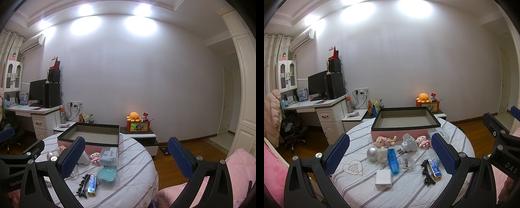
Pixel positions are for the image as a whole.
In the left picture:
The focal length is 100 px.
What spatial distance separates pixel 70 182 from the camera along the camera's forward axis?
0.648ft

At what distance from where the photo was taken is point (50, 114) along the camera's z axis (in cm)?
105.0

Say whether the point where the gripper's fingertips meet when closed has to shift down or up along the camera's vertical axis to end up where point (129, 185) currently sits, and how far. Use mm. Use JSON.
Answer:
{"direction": "down", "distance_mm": 180}

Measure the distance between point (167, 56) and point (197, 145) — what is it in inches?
75.83

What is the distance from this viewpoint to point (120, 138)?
20.84 inches

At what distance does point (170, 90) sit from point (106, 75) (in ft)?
3.64

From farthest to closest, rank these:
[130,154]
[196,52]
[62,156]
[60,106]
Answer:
[196,52] > [60,106] > [130,154] > [62,156]

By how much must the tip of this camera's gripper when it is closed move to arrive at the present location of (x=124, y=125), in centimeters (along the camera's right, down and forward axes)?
(-2.5, 23.1, 148.1)

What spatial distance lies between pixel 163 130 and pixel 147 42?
1603 millimetres

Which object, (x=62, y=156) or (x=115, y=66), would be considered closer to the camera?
(x=62, y=156)

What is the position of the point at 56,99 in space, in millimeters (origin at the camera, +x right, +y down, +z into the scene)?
(-1083, -152, 1247)

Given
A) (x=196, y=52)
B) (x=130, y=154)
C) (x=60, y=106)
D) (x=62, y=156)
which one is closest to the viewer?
(x=62, y=156)

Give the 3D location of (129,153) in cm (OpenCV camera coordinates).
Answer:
(1.5, 18.7, 39.6)

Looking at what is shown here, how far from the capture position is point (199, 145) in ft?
5.29

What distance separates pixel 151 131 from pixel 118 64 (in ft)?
3.76

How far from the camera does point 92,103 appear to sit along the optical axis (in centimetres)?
150.0

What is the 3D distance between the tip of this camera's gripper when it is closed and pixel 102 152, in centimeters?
23.2

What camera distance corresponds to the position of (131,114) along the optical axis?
142.3 cm

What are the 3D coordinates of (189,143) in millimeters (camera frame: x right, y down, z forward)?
(1395, 740, 1774)

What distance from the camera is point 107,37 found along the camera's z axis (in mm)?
1326

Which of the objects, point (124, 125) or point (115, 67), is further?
point (124, 125)

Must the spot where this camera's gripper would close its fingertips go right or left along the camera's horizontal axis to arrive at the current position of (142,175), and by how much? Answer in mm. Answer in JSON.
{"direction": "right", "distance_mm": 51}

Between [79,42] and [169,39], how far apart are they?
5.460 ft

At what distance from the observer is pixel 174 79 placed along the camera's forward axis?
1.56 m

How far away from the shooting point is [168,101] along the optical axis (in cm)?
161.5

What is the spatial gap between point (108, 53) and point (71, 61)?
63.4 centimetres

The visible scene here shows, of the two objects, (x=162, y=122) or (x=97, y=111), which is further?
(x=162, y=122)
